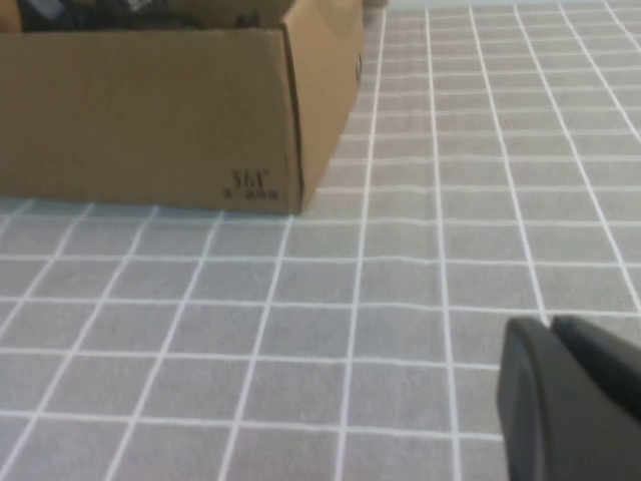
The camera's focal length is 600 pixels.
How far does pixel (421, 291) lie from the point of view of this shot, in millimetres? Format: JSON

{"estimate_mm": 332}

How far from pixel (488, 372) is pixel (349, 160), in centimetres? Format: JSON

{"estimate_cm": 21.4}

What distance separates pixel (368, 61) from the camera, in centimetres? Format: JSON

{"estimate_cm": 60.2}

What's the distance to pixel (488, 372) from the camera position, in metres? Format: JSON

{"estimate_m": 0.284}

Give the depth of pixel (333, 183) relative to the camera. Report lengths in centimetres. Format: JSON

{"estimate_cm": 42.5}

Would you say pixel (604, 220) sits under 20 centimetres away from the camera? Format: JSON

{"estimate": false}

